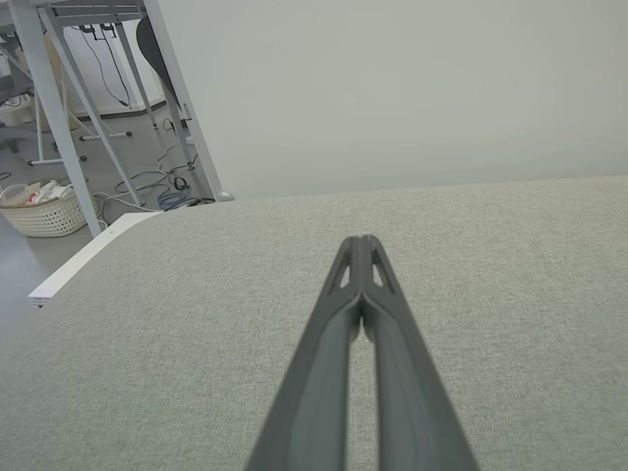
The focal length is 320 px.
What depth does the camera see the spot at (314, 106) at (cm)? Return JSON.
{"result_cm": 64.5}

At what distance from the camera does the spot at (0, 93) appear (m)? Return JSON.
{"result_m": 2.119}

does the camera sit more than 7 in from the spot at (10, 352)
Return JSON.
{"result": true}

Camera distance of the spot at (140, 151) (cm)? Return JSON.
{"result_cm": 217.0}

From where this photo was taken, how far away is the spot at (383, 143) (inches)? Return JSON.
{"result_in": 26.0}

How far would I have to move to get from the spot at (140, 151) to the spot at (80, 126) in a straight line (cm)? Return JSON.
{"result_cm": 89.0}

